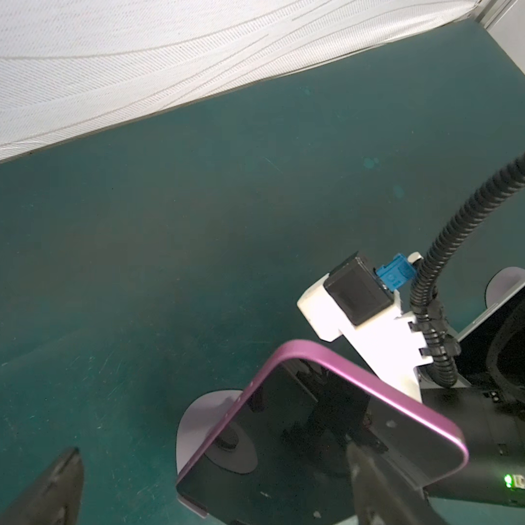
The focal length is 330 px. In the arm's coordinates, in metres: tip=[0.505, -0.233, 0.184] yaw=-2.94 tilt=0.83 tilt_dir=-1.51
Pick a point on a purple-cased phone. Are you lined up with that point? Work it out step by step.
Purple-cased phone: at (278, 494)
Spot straight below the gripper: (195, 446)
Error right in the image ≈ 0.038 m
Error up in the image ≈ -0.019 m
Image right, in the arm's axes = (cos(yaw), sin(yaw)) = (cos(-2.94), sin(-2.94)) = (-0.980, -0.200)
Image up, in the arm's axes = (-sin(yaw), cos(yaw)) = (0.200, -0.980)
Move = error right * image right + error up * image up = 0.038 * (-0.980, -0.200) + (-0.019) * (0.200, -0.980) = (-0.041, 0.011) m
New position = tip + move = (0.505, -0.233) + (-0.041, 0.011) = (0.464, -0.222) m
Length of the move = sqrt((-0.041)^2 + 0.011^2) = 0.042 m
Lined up (within 0.02 m)? 0.042 >= 0.02, so no
